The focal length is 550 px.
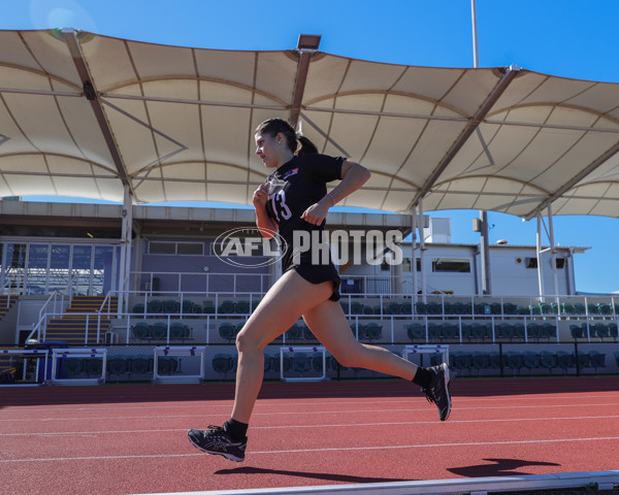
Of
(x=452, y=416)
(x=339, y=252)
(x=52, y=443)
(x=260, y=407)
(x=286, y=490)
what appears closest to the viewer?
(x=286, y=490)

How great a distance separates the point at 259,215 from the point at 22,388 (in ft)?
35.2

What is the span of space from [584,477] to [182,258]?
22.7 m

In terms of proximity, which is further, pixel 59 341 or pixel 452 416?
pixel 59 341

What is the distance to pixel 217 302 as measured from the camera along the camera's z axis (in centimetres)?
1767

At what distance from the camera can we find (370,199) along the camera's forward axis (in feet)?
72.6

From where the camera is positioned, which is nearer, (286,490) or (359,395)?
(286,490)

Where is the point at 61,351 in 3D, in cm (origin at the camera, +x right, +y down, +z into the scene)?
(-560, 234, 1236)

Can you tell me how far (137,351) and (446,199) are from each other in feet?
47.0

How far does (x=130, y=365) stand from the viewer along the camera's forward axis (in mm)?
13062

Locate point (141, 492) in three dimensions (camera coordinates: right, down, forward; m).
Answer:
(-0.79, 1.16, 2.58)

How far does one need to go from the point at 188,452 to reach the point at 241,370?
1131 mm

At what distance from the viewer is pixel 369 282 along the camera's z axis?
2517 centimetres

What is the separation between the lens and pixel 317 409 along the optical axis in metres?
7.04

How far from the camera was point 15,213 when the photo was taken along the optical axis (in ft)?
69.9

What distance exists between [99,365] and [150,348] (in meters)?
1.26

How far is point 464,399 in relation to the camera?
27.6 ft

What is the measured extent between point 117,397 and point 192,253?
15.3 meters

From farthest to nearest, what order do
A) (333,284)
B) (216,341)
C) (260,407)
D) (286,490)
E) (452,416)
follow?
(216,341)
(260,407)
(452,416)
(333,284)
(286,490)

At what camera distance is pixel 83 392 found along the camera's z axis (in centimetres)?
1058

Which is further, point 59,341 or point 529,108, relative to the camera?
point 529,108

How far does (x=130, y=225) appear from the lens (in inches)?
773

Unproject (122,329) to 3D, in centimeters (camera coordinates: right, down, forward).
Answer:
(-562, 246, 1642)
